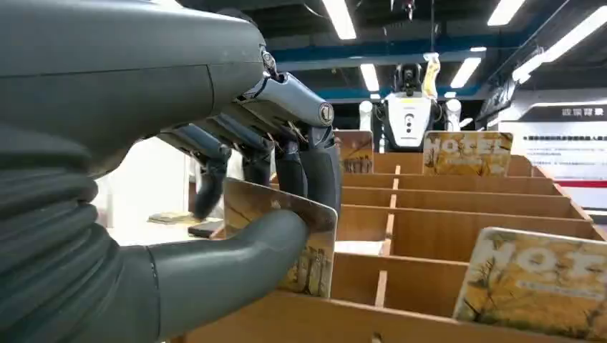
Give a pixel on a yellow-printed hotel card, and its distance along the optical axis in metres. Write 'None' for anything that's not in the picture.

column 319, row 265, 0.117 metres

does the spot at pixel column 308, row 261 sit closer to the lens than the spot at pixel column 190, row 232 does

yes

